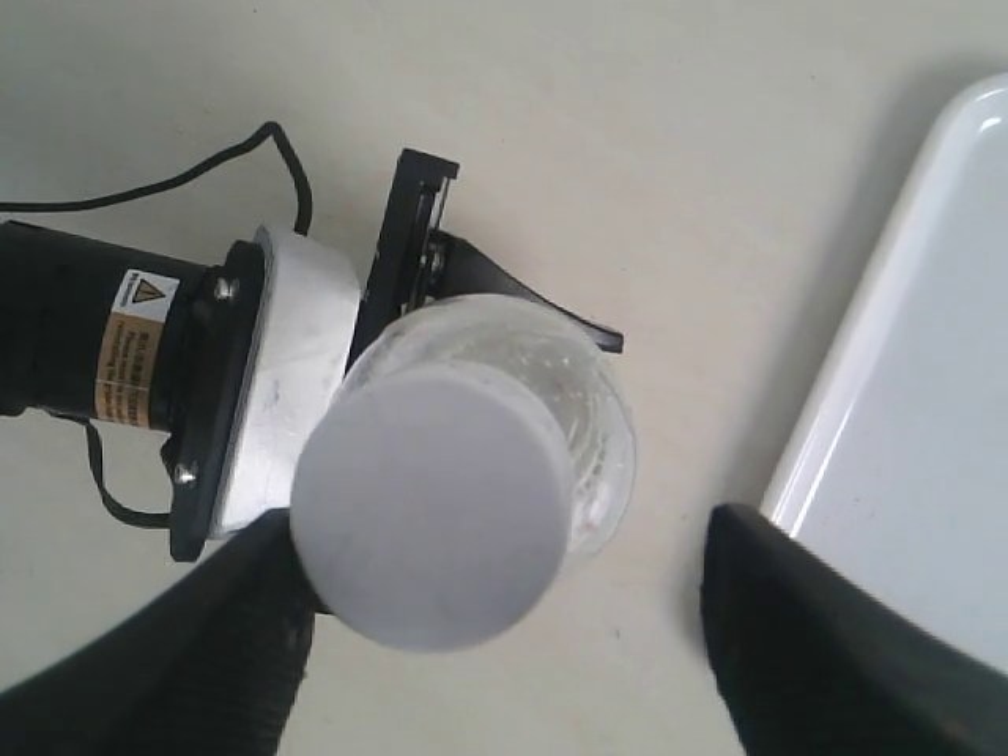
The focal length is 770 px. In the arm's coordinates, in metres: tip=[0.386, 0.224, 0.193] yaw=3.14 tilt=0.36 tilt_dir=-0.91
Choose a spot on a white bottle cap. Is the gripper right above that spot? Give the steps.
White bottle cap: pixel (435, 479)
Going straight down, the gripper lands at: (512, 565)
Gap right in the picture ≈ -0.006 m
Gap up in the picture ≈ 0.017 m
Picture right, in the arm's axes = (cos(yaw), sin(yaw)) = (cos(3.14), sin(3.14)) = (-1.000, 0.002)
Picture up, in the arm's axes = (-sin(yaw), cos(yaw)) = (-0.002, -1.000)
Move = gap right × picture right + gap up × picture up = -0.006 × (-1.000, 0.002) + 0.017 × (-0.002, -1.000) = (0.006, -0.017) m
Target = tip + move = (0.386, 0.224) + (0.006, -0.017) = (0.392, 0.207) m
Length of the move = √(0.006² + (-0.017)²) = 0.018 m
Lined up (within 0.02 m)? 0.018 < 0.02, so yes
